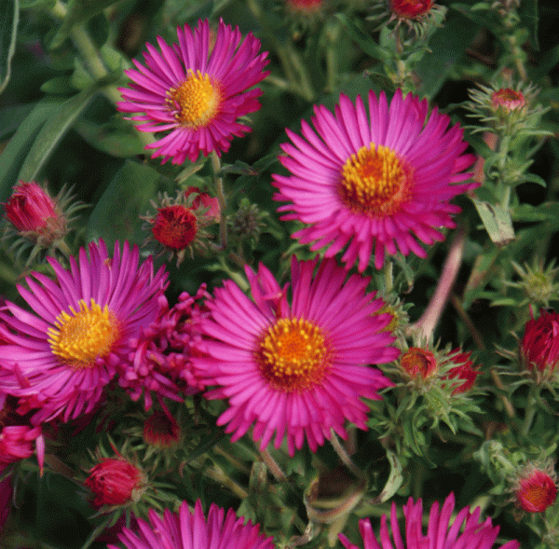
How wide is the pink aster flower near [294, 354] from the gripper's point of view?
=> The pink aster flower near [294, 354]: about 1.4in.
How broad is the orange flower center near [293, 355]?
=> It's about 0.5in across.
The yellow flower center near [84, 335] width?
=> 0.6in or so.
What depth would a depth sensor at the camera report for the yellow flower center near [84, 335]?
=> Close to 7.2in.
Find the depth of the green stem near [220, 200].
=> About 7.5in.
